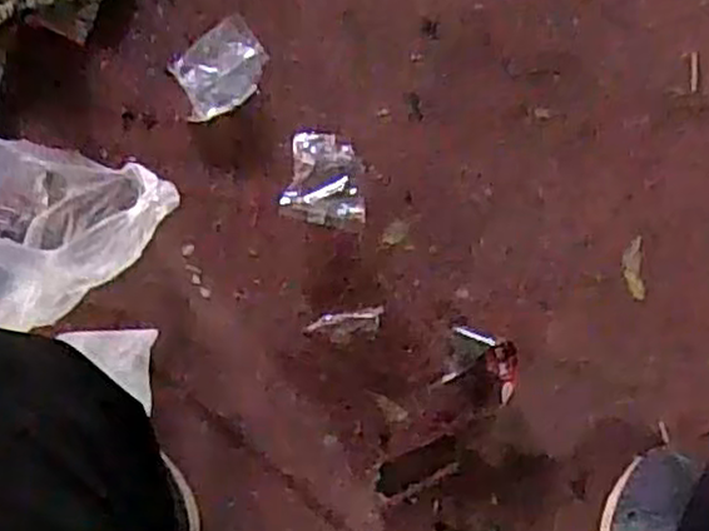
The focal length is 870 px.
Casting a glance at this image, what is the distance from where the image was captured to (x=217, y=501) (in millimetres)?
883

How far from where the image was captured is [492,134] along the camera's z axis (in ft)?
3.30

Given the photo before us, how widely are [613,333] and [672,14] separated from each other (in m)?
0.40

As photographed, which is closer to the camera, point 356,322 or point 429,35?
point 356,322

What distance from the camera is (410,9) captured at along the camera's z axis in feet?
3.43

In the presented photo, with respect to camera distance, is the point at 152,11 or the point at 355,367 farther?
the point at 152,11

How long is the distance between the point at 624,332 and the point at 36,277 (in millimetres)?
598

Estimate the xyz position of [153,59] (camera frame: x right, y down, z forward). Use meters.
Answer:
(-0.240, -0.246, 1.041)

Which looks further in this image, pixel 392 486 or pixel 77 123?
pixel 77 123

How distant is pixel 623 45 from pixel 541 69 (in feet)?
0.33

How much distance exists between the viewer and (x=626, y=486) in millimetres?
878

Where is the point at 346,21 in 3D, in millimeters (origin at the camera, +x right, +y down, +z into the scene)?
(-10, -290, 1046)

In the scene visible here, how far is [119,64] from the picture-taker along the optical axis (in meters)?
1.04

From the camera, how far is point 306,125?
39.65 inches

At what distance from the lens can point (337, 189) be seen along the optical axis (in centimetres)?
95.6

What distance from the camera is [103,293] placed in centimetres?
93.0

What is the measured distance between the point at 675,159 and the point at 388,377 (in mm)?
405

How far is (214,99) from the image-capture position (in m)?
1.00

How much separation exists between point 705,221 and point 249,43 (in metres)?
0.55

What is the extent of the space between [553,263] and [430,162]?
0.588 feet

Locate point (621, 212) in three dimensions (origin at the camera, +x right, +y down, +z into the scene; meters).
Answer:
(0.293, -0.058, 0.968)
